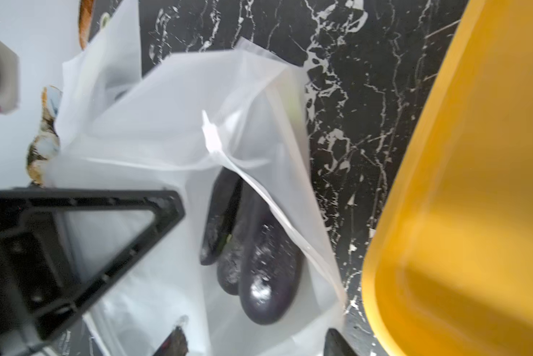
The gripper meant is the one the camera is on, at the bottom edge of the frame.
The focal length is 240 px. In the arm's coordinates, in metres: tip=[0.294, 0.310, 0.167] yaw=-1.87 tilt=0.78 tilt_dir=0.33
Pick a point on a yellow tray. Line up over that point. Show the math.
Yellow tray: pixel (489, 267)
Where the gripper would land: (339, 283)
Gap right in the image ≈ 0.106 m
Gap up in the image ≈ 0.020 m
Image right, in the arm's axes = (cos(yaw), sin(yaw)) = (cos(-1.87), sin(-1.87)) = (-0.295, -0.956)
Image up, in the arm's axes = (-sin(yaw), cos(yaw)) = (0.956, -0.295)
Move = gap right · image right + gap up · image up = 0.106 · (-0.295, -0.956) + 0.020 · (0.956, -0.295) = (-0.012, -0.107) m
Target = tip + move = (0.294, 0.310) + (-0.012, -0.107) = (0.282, 0.203) m
Length of the move = √((-0.012)² + (-0.107)²) = 0.108 m
Lined up to begin with (within 0.02 m)? 0.108 ≥ 0.02, so no
